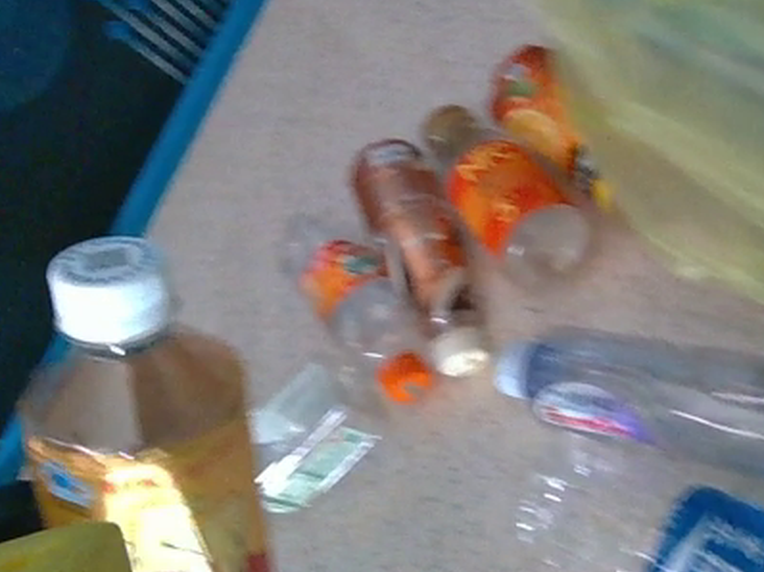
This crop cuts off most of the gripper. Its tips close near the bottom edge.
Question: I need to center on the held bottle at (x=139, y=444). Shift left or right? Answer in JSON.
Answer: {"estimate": "left"}

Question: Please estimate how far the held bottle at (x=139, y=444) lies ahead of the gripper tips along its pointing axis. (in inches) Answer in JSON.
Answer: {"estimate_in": 3.8}

